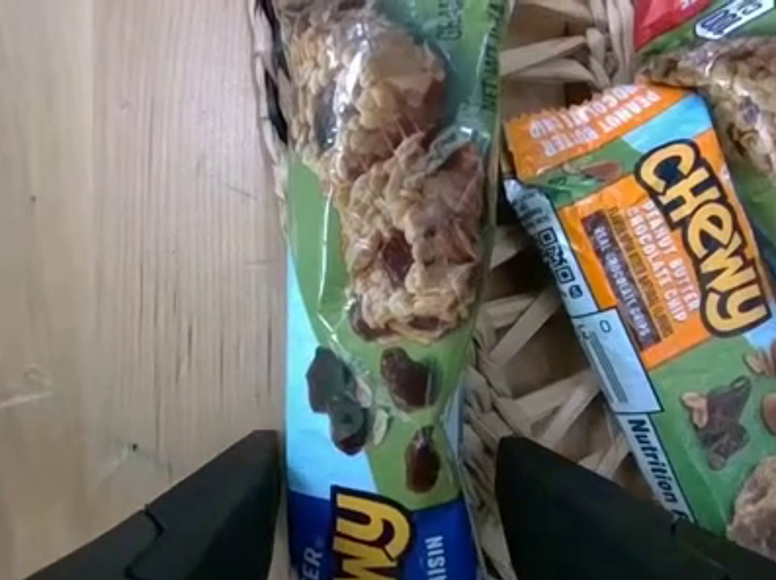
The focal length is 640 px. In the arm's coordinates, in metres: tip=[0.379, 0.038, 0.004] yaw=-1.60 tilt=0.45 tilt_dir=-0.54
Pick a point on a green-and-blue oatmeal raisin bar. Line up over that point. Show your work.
Green-and-blue oatmeal raisin bar: at (378, 293)
Where the gripper would land: (401, 468)
Gap right in the image ≈ -0.010 m
Gap up in the image ≈ 0.027 m
Image right, in the arm's axes = (cos(yaw), sin(yaw)) = (cos(-1.60), sin(-1.60)) = (-0.029, -1.000)
Image up, in the arm's axes = (-sin(yaw), cos(yaw)) = (1.000, -0.029)
Move = gap right * image right + gap up * image up = -0.010 * (-0.029, -1.000) + 0.027 * (1.000, -0.029) = (0.027, 0.009) m
New position = tip + move = (0.379, 0.038) + (0.027, 0.009) = (0.406, 0.047) m
Length of the move = sqrt(0.027^2 + 0.009^2) = 0.028 m
Lined up to begin with (within 0.02 m)? 0.028 >= 0.02, so no
